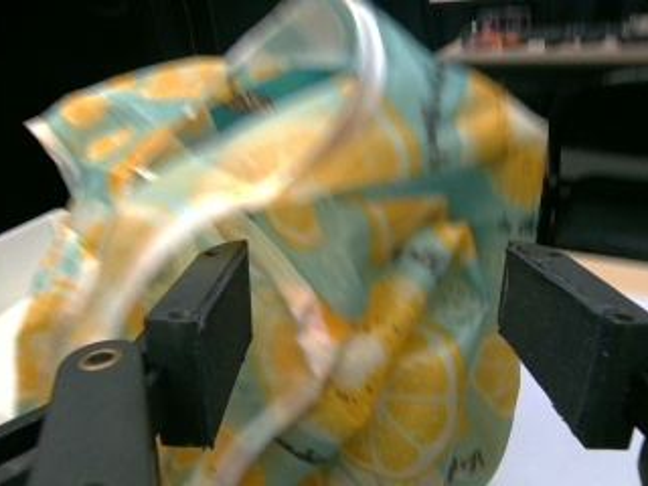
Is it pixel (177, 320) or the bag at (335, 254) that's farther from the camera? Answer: bag at (335, 254)
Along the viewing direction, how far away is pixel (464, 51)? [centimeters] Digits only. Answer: 121.3
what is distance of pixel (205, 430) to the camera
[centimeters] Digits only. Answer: 7.0
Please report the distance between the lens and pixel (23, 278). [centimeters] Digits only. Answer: 50.6
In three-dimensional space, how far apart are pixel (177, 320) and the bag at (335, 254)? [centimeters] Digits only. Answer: 6.4
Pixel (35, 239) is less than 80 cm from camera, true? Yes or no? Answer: yes
